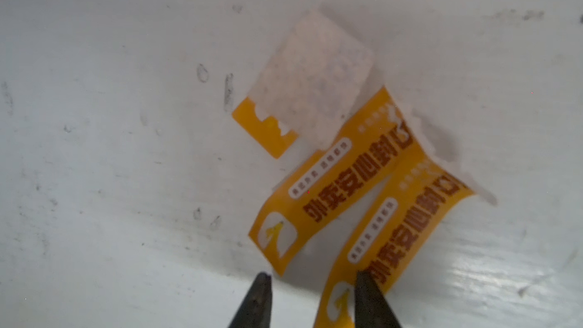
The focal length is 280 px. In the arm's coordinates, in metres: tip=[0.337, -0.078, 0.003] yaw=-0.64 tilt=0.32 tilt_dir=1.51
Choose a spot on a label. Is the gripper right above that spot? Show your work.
Label: pixel (422, 191)
Going straight down, the gripper lands at: (313, 277)
Error right in the picture ≈ 0.034 m
Error up in the picture ≈ 0.034 m
Picture right, in the arm's axes = (cos(yaw), sin(yaw)) = (cos(-0.64), sin(-0.64)) = (0.802, -0.597)
Picture up, in the arm's axes = (-sin(yaw), cos(yaw)) = (0.597, 0.802)
Move = error right × picture right + error up × picture up = 0.034 × (0.802, -0.597) + 0.034 × (0.597, 0.802) = (0.048, 0.007) m
Goal = tip + move = (0.337, -0.078) + (0.048, 0.007) = (0.385, -0.071) m
Length of the move = √(0.048² + 0.007²) = 0.049 m
Lined up (within 0.02 m)? 0.049 ≥ 0.02, so no
